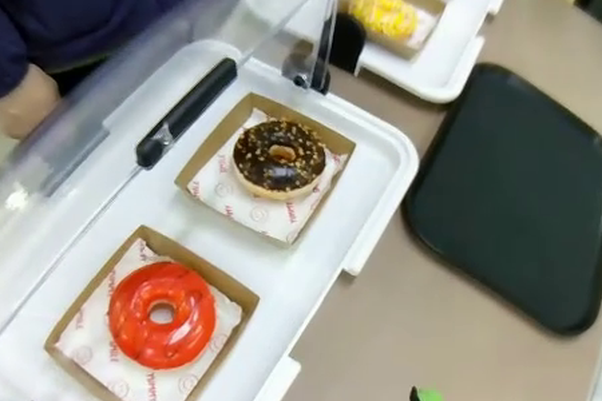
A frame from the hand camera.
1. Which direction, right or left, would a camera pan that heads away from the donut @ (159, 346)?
right
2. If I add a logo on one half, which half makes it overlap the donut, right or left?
left
